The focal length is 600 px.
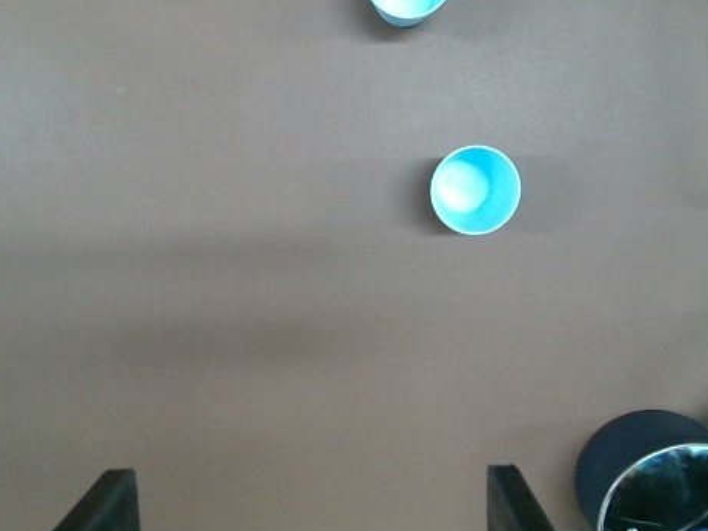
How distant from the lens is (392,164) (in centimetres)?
59.0

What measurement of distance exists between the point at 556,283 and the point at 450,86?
224mm

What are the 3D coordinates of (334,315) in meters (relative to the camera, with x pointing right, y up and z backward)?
(-0.021, -0.052, -0.619)

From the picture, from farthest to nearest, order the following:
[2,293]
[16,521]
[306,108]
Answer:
[16,521] > [2,293] > [306,108]

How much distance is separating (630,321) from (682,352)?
64mm

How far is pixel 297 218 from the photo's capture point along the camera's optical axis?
0.603 metres

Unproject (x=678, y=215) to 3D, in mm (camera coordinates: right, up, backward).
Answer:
(322, 50, -586)

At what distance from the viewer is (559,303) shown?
1.990 feet

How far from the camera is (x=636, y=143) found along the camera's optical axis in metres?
0.575

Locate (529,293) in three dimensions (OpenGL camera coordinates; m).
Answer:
(0.178, -0.029, -0.606)

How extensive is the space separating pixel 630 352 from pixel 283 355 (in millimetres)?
361

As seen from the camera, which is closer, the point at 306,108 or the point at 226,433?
the point at 306,108

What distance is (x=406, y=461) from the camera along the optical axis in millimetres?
644

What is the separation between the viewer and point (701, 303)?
1.969 feet

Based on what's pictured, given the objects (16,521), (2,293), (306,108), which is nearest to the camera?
(306,108)

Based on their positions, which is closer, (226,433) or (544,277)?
(544,277)

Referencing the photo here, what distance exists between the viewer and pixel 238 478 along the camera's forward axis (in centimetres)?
65.6

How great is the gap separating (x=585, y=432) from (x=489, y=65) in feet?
1.287

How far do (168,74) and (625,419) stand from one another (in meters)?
0.583

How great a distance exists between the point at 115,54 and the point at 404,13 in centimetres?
28.6

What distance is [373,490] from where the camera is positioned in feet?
2.139

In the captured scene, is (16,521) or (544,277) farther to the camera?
(16,521)

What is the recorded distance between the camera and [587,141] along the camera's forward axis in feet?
1.895
